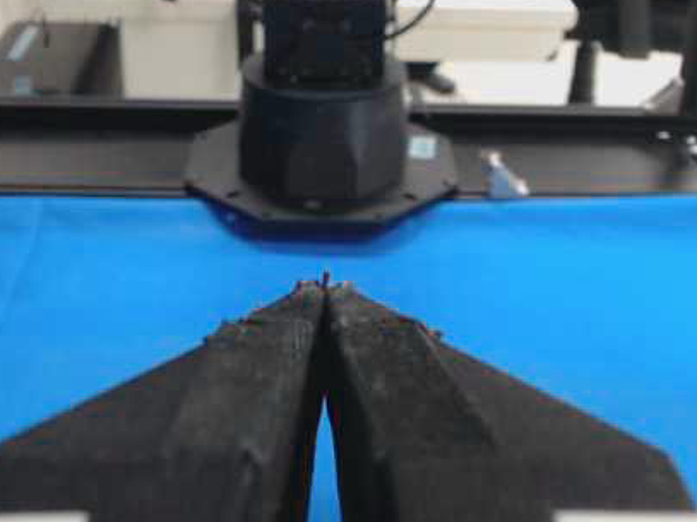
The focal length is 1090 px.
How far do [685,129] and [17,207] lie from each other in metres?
0.548

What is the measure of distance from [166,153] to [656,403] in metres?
0.438

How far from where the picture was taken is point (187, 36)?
1464mm

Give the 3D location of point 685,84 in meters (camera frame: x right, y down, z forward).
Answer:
(0.289, -0.151, 0.950)

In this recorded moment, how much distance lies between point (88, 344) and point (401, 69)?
0.303 meters

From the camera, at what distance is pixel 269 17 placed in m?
0.720

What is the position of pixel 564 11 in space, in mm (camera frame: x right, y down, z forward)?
(259, -301, 1327)

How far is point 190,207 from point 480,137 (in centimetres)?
26.1

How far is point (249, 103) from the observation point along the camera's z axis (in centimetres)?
76.5

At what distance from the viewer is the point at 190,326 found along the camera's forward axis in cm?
66.1

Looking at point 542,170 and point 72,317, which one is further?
point 542,170

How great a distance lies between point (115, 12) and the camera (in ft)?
4.732

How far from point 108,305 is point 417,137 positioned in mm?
302

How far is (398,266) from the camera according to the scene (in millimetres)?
725

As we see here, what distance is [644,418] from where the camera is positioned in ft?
1.958

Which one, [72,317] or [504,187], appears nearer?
[72,317]

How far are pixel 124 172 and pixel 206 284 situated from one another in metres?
0.179

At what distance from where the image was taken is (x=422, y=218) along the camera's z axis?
30.76 inches

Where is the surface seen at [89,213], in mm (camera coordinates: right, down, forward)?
(-185, -34, 775)

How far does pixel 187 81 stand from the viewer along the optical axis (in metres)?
1.493
